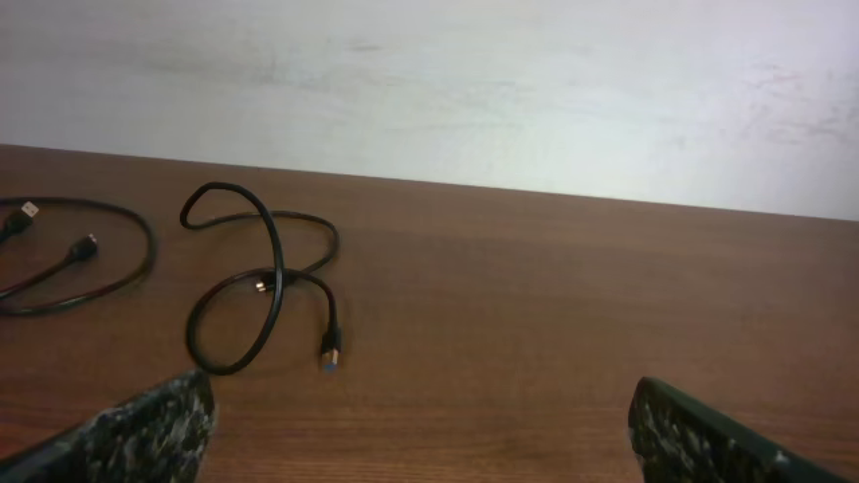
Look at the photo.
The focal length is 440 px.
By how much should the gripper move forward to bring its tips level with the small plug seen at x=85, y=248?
27.5 centimeters
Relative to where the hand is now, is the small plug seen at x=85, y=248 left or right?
Left
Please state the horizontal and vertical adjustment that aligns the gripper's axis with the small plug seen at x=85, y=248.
Left: 31.1 centimeters / down: 10.4 centimeters
